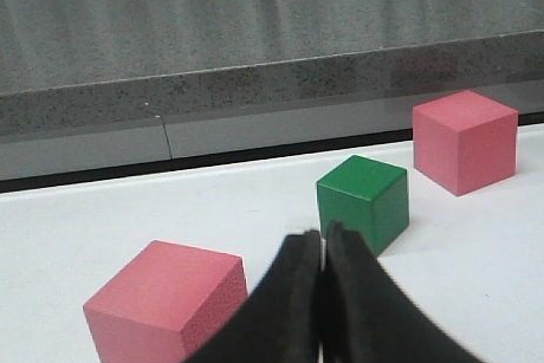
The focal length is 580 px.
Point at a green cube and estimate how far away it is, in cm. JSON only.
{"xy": [364, 201], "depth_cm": 39.2}
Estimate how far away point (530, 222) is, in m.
0.43
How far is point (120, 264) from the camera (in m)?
0.43
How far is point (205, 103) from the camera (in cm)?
52.9
